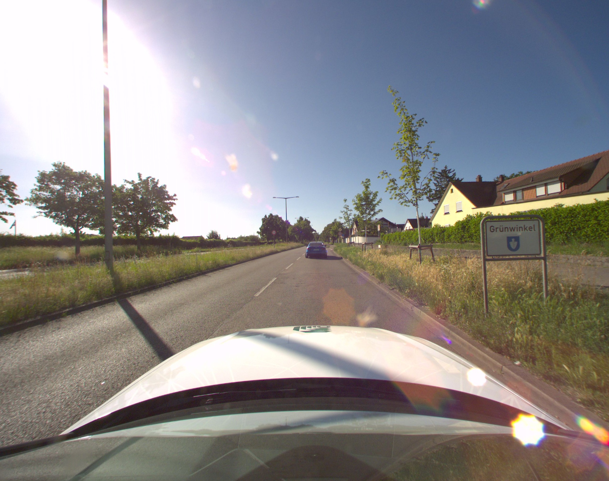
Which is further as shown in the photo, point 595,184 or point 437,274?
point 595,184

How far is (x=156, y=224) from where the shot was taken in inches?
1380

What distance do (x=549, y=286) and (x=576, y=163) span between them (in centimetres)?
2617

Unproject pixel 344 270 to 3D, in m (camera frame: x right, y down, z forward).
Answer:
(1.76, 1.56, 11.36)

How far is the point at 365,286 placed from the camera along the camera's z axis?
7.58 metres

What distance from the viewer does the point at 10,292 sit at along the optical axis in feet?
16.8

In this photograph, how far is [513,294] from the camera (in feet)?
13.9

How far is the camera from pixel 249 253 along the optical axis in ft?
66.6

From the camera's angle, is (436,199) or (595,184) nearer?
(595,184)

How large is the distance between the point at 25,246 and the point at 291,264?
136 ft

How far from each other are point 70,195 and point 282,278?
31.9 metres

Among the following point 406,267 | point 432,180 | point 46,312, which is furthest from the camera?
point 432,180

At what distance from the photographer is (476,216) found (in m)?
17.5

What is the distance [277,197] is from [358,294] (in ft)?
166

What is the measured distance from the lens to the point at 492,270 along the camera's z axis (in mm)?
5784

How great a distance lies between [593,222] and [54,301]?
18.0 m

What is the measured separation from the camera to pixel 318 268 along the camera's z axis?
40.7 feet

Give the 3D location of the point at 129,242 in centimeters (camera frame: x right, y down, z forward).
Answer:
(-3234, 67, 4109)

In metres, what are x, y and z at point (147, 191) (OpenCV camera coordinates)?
(-24.64, -7.19, 34.90)

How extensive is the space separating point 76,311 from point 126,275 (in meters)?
2.07

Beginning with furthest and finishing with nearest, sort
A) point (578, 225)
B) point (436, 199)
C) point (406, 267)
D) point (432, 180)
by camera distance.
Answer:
1. point (436, 199)
2. point (578, 225)
3. point (432, 180)
4. point (406, 267)

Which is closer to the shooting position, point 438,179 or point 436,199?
point 438,179

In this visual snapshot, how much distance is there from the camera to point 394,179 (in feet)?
29.6
